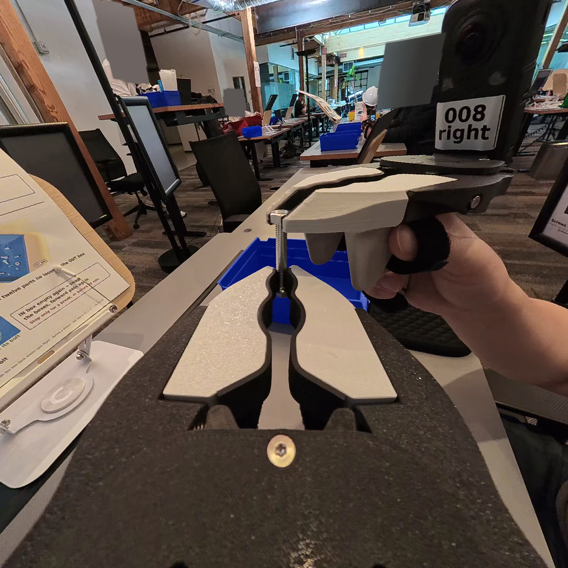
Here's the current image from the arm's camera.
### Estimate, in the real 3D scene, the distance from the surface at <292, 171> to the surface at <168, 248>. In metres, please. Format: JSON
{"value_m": 3.29}

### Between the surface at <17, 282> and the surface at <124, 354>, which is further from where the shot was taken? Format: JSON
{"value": "surface at <124, 354>"}

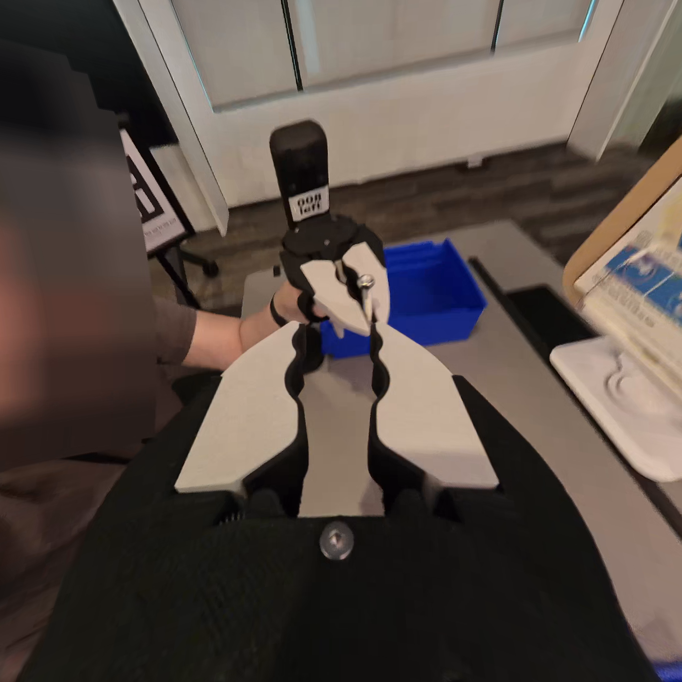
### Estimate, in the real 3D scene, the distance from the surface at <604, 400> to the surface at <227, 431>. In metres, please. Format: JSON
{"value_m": 0.58}

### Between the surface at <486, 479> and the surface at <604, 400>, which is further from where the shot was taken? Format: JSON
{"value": "surface at <604, 400>"}

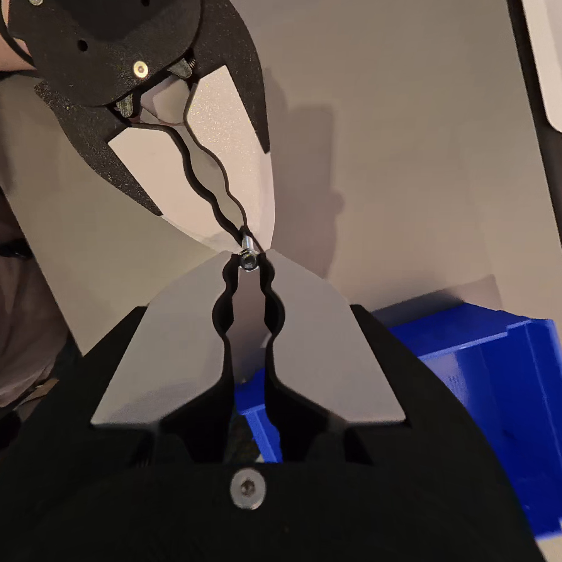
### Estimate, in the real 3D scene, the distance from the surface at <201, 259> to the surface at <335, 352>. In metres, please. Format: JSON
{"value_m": 0.31}

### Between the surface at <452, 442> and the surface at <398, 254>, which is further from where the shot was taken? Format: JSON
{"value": "surface at <398, 254>"}

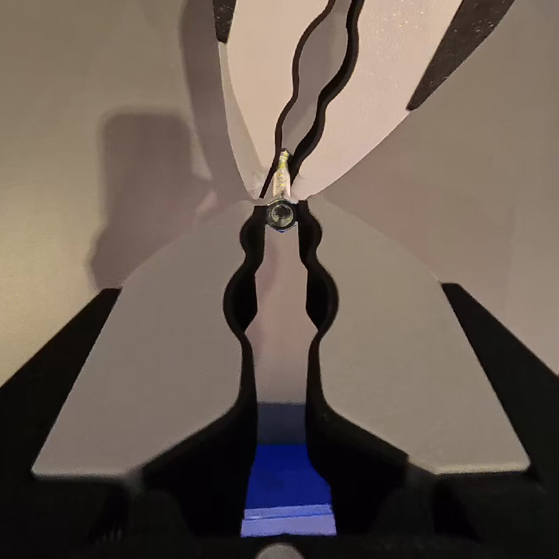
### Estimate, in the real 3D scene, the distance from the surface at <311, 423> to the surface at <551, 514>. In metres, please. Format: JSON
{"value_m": 0.03}

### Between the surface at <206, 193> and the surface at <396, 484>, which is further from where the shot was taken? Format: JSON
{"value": "surface at <206, 193>"}

